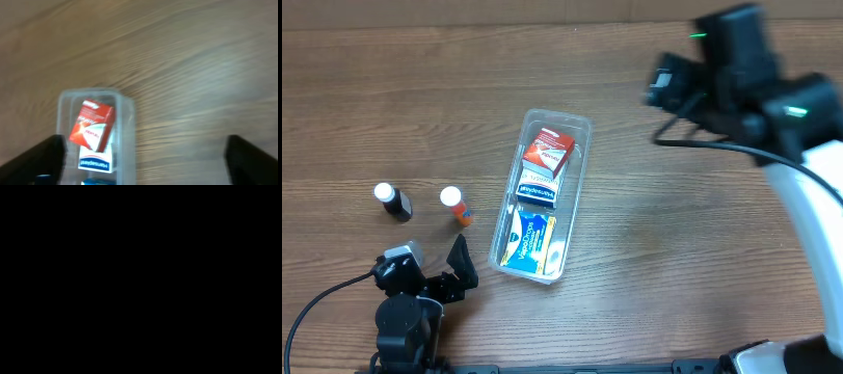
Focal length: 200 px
Compared with the jaws, the container located at <126, 124> is off to the left.
From the end effector fingertips to the red box located at <92, 124> it is 316 mm.
